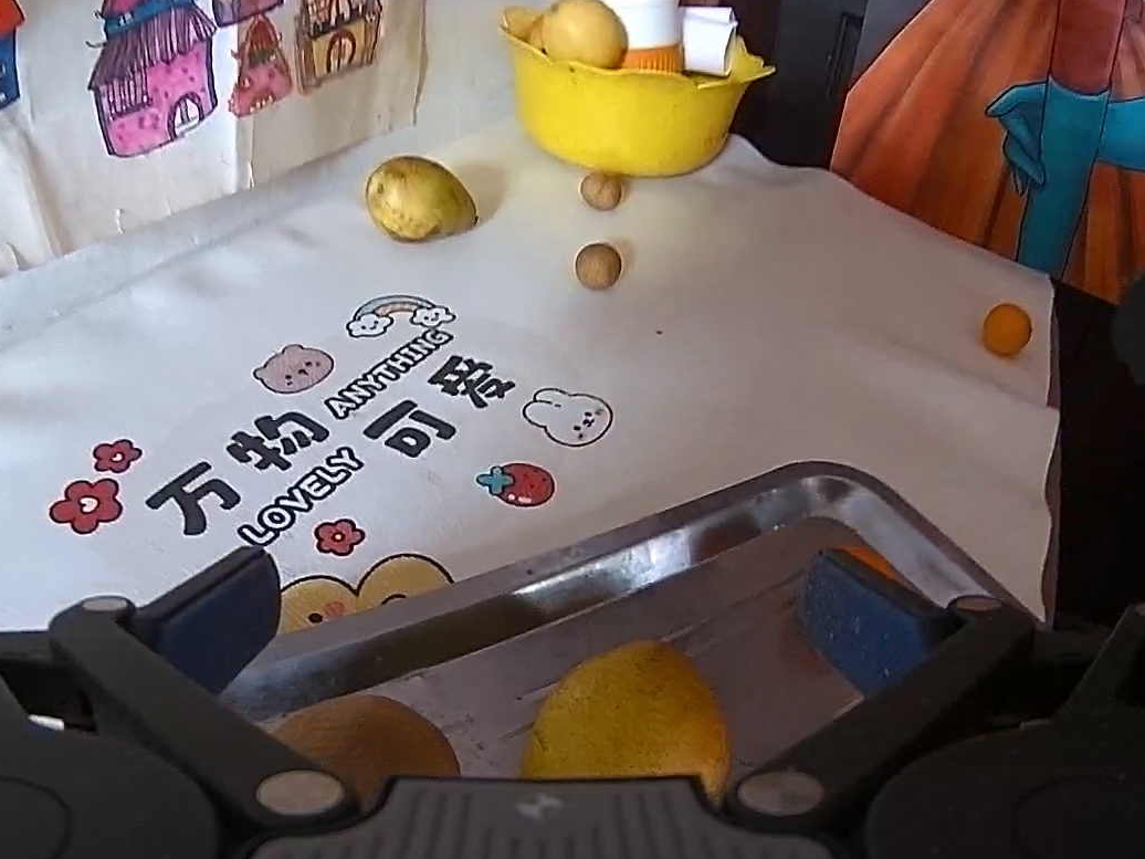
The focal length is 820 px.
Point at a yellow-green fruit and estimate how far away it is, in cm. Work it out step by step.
Location: (418, 199)
Edges: (366, 208), (465, 187)
Span in the image = sqrt((465 - 366)^2 + (208 - 187)^2) = 101 px
Real span: about 6.2 cm
Distance from the camera = focal length * real span / span in the image = 820 * 6.2 / 101 = 50.3 cm
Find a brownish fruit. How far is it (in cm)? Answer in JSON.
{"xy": [368, 741], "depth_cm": 18.9}
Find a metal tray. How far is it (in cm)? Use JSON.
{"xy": [644, 531], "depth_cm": 30.4}
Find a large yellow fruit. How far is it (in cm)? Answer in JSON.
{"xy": [628, 713], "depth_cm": 20.3}
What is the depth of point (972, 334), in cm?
49.8
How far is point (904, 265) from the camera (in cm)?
56.9
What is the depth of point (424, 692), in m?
0.248
